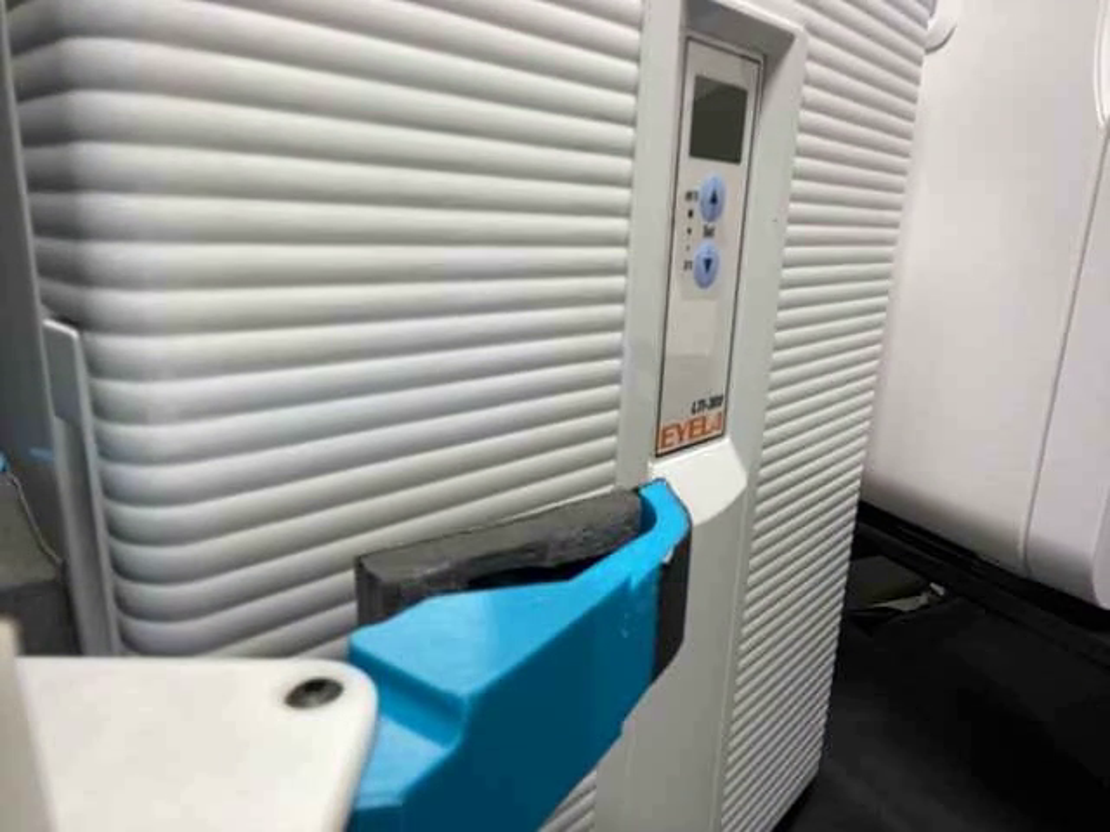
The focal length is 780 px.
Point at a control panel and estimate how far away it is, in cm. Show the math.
Pixel: (710, 260)
Edge pixels: (689, 443), (724, 50)
Span in the image = sqrt((724 - 689)**2 + (443 - 50)**2) = 395 px
Real span ~ 11.4 cm
Distance = focal length * real span / span in the image = 780 * 11.4 / 395 = 22.5 cm
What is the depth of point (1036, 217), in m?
0.33
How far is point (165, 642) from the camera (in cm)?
14.5
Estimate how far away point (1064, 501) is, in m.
0.33
